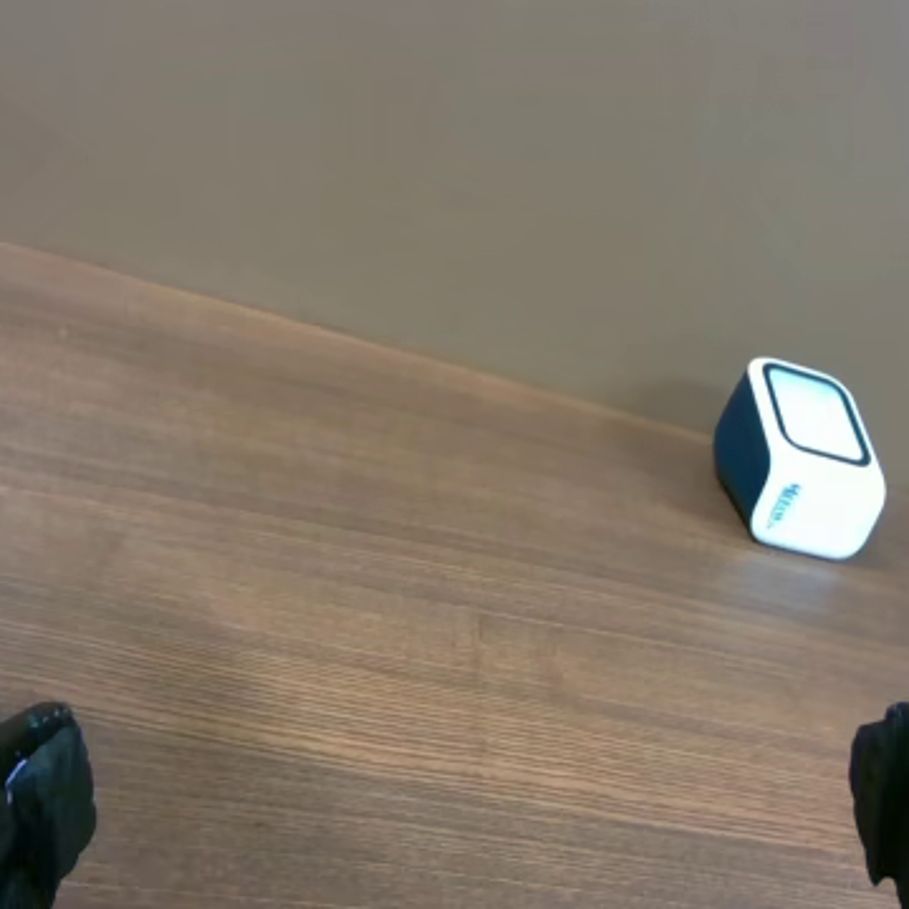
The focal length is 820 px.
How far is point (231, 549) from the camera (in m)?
0.38
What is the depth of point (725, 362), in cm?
65.0
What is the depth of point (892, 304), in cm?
62.9
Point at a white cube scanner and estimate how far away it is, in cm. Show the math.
Position in the image: (799, 465)
Edge pixels: (716, 437), (882, 482)
Size in pixels = √((882 - 716)² + (482 - 437)²) = 172 px
Actual size ≈ 11.3 cm
Distance = focal length · actual size / size in pixels = 820 · 11.3 / 172 = 53.9 cm
